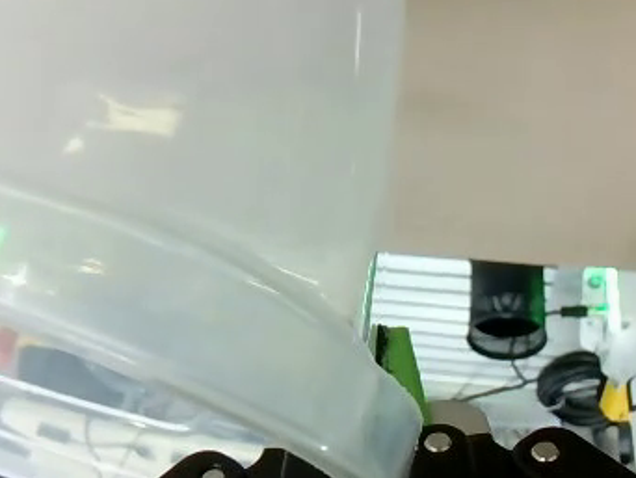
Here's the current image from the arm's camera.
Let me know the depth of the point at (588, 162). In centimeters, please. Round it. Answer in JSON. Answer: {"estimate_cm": 39}
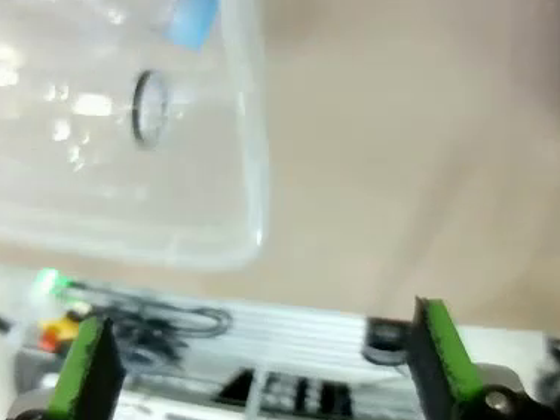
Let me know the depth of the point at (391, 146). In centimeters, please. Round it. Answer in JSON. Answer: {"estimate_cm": 44}
